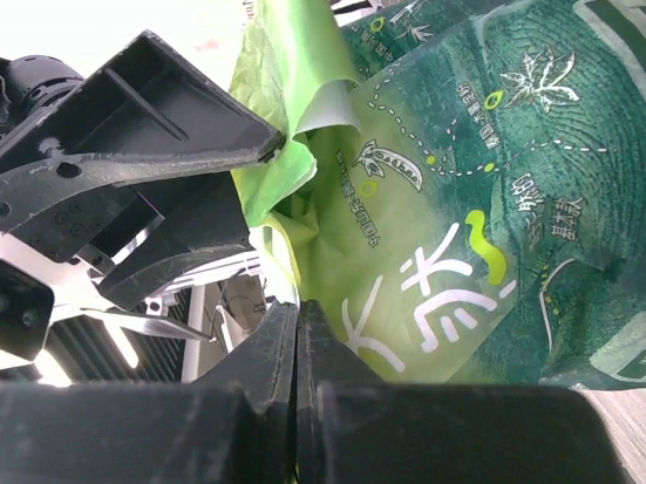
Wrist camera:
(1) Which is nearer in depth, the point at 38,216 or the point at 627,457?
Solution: The point at 38,216 is closest.
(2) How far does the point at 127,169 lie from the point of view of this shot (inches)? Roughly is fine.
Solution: Somewhere near 7 in.
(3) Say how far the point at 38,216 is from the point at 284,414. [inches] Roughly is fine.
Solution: 7 in
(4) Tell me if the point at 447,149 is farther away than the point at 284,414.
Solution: yes
